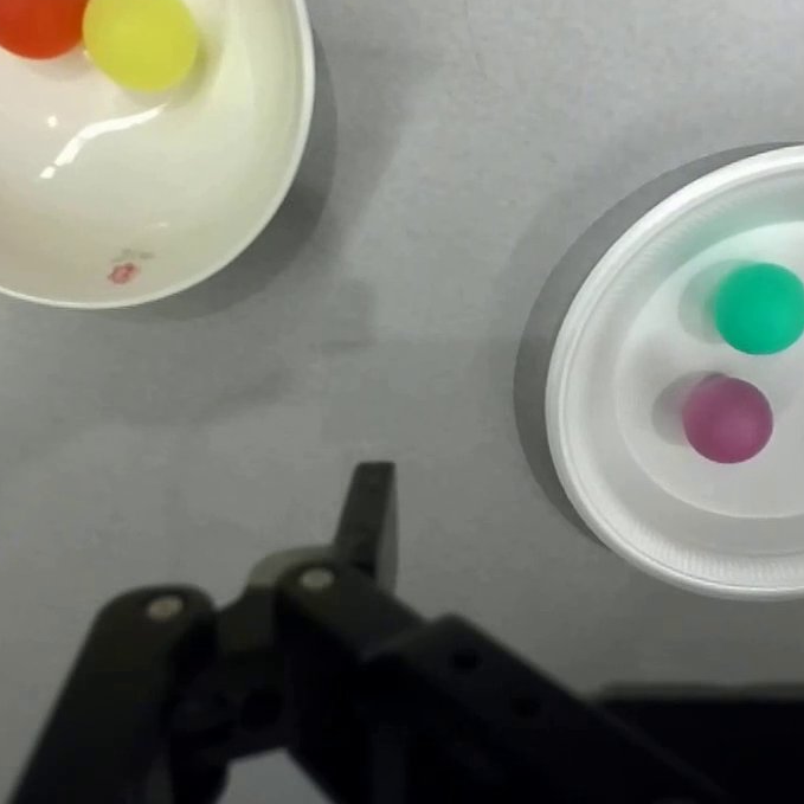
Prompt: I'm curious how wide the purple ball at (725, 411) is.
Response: 0.04 metres.

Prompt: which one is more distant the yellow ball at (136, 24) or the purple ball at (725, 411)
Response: The purple ball.

